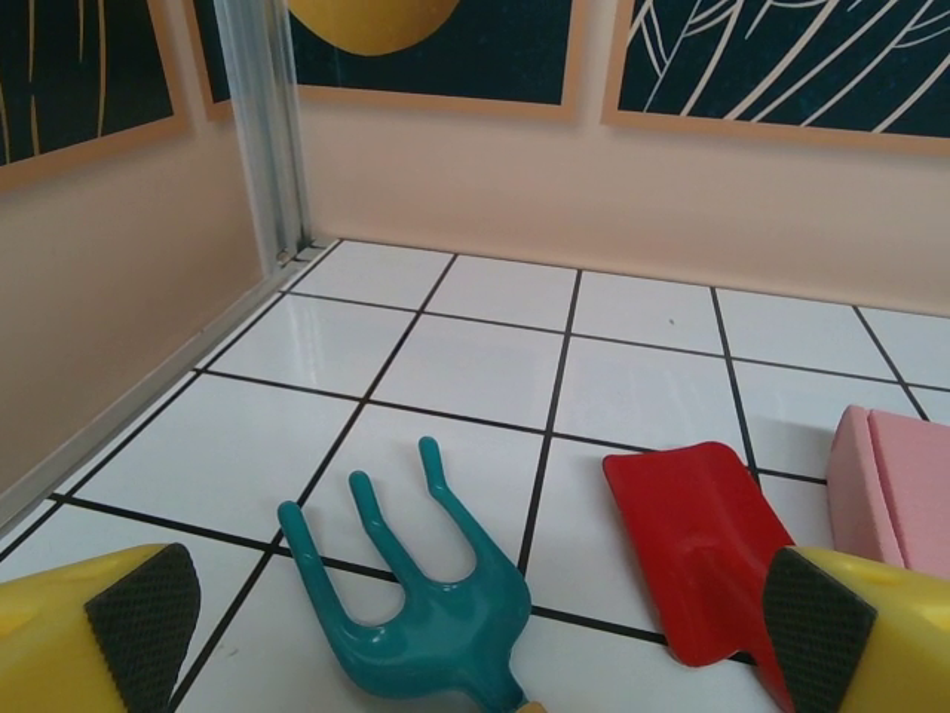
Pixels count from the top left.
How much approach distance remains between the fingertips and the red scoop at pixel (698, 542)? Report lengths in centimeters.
10.5 cm forward.

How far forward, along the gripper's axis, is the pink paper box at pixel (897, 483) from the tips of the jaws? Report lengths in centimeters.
Around 11.0 cm forward.

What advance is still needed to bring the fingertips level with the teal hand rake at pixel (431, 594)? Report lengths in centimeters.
The teal hand rake at pixel (431, 594) is 8.3 cm ahead.

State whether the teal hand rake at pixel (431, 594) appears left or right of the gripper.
The teal hand rake at pixel (431, 594)? left.

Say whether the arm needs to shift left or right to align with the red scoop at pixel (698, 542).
Should be right.

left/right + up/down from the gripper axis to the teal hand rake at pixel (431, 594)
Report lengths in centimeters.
The alignment correction needed for the teal hand rake at pixel (431, 594) in the gripper's frame is 1.7 cm left and 9.8 cm down.

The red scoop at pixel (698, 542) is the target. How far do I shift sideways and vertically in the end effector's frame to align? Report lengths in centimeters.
To center the red scoop at pixel (698, 542) on the tool axis, the gripper moves 8.6 cm right and 9.3 cm down.

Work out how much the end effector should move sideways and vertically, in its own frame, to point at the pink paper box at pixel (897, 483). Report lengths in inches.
The in-plane displacement from the gripper axis to the pink paper box at pixel (897, 483) amounts to 6.3 in right and 2.7 in down.

